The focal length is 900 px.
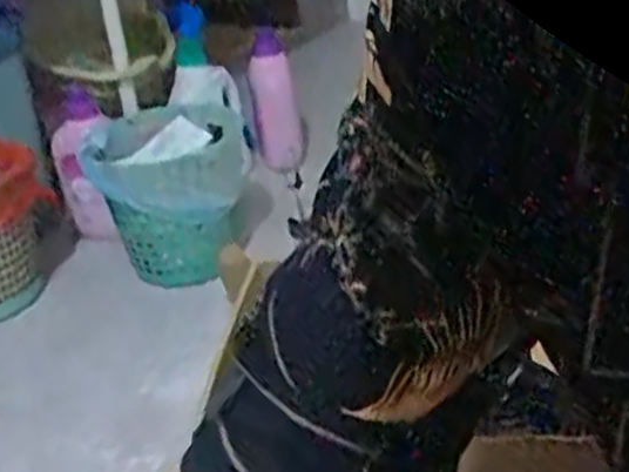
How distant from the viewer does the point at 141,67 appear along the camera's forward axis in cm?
152.7

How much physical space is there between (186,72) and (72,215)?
30.6 cm

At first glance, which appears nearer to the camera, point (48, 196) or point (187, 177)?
point (187, 177)

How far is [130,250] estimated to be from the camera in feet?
4.442

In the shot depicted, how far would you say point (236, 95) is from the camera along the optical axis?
5.123 feet

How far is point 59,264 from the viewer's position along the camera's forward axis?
56.02 inches

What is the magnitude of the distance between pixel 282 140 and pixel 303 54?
263 millimetres

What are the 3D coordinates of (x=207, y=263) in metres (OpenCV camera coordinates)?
(-0.159, 0.041, 1.330)

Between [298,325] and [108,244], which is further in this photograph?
[108,244]

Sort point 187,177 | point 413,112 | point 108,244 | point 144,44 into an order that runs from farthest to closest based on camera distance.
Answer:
1. point 144,44
2. point 108,244
3. point 187,177
4. point 413,112

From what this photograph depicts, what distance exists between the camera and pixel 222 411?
0.336m

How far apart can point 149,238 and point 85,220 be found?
0.164 metres

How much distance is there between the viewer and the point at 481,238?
30.9 cm

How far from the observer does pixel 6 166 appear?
1383 mm

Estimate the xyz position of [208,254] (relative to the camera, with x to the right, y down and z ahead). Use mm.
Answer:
(-157, 27, 1326)

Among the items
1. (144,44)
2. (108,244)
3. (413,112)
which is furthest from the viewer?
(144,44)

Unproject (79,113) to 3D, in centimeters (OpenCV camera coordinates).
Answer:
(-38.1, -19.9, 145.7)

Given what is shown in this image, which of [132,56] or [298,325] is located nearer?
[298,325]

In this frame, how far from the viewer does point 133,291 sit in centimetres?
135.0

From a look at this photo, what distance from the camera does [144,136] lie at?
1.386 meters

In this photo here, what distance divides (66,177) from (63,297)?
188mm

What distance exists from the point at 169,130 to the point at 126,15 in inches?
10.20

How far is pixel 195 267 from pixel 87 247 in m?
0.208
